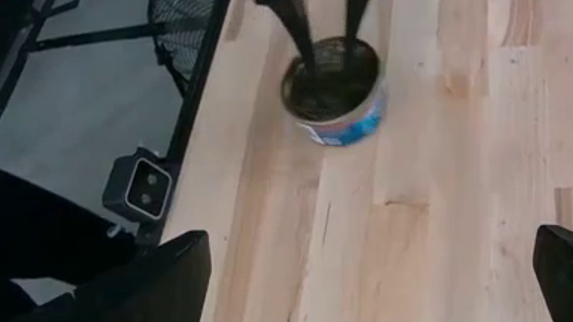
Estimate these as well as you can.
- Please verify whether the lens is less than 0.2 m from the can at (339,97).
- No.
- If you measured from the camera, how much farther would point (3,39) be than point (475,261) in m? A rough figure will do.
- About 1.9 m.
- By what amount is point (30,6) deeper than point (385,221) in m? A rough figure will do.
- About 2.0 m.
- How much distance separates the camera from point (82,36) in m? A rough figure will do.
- About 2.2 m.
